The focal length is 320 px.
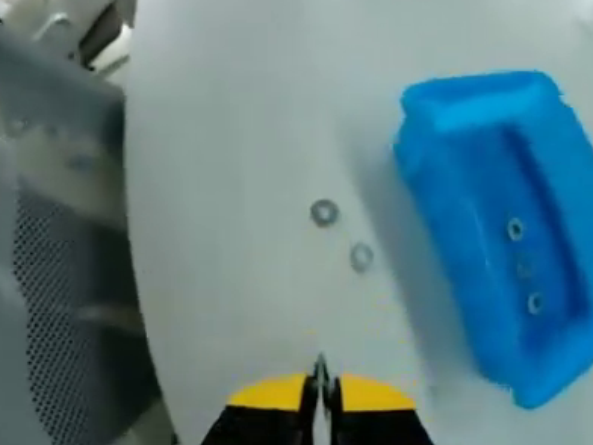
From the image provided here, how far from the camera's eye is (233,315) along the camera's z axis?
0.17 metres

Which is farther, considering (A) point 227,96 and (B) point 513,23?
(B) point 513,23

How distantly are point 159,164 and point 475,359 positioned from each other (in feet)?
0.75

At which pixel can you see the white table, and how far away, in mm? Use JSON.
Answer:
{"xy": [242, 58], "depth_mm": 220}

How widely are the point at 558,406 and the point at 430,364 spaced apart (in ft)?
0.40

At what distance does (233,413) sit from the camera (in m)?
0.07

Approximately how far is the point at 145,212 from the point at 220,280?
2.57 inches

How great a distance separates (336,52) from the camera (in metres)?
0.22

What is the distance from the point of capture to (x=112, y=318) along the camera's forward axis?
0.603 ft

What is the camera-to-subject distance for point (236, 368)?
0.16 metres

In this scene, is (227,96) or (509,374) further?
(227,96)

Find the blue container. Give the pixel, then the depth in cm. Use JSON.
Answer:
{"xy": [443, 170], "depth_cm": 13.7}

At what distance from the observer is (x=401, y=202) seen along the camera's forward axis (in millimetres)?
185

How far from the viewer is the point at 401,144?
0.17 metres

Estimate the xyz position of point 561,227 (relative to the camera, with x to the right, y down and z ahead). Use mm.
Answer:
(186, 4, 170)

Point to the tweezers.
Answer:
(319, 371)

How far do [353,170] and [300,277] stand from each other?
0.236 ft

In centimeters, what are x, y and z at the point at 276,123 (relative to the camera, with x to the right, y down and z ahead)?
(-1.4, -6.4, 20.1)

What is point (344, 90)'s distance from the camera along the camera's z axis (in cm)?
20.9

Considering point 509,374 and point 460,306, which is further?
point 460,306
